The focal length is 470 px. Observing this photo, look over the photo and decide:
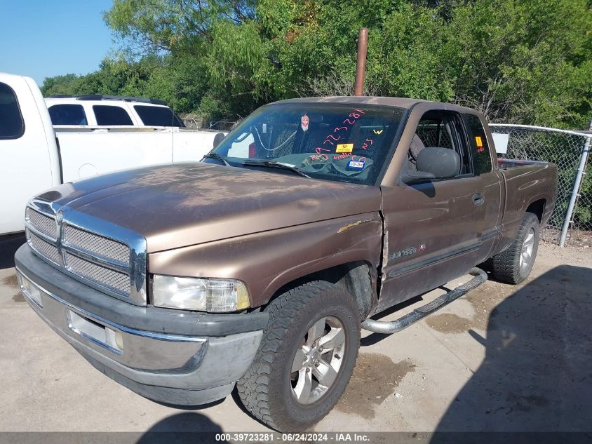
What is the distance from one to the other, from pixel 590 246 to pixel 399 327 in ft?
18.7

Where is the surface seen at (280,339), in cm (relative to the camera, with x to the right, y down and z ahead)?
(-8, 62, 251)

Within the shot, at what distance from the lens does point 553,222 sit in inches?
325

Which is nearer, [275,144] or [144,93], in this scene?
[275,144]

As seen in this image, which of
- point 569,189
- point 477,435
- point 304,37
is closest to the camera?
point 477,435

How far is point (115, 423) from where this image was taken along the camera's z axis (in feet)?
9.35

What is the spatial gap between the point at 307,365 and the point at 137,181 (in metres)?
1.59

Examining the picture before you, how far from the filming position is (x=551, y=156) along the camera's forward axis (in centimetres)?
811

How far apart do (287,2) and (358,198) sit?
13714 mm

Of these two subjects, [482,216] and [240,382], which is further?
[482,216]

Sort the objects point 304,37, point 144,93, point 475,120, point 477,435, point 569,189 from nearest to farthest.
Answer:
point 477,435 → point 475,120 → point 569,189 → point 304,37 → point 144,93

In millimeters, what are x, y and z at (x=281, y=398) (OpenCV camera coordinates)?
(-79, 975, 2613)

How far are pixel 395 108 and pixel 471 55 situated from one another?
8.96 metres

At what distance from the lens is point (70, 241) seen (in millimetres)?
2628

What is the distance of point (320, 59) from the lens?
1273cm

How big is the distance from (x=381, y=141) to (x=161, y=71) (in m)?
25.1

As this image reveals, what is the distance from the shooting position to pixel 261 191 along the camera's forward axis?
2.80m

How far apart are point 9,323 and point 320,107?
127 inches

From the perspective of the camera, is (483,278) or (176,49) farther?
(176,49)

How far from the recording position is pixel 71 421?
9.35 ft

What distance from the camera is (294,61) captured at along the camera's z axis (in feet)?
44.4

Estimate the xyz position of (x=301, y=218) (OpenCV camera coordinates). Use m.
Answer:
(0.03, -0.02, 2.64)

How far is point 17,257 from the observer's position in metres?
3.11
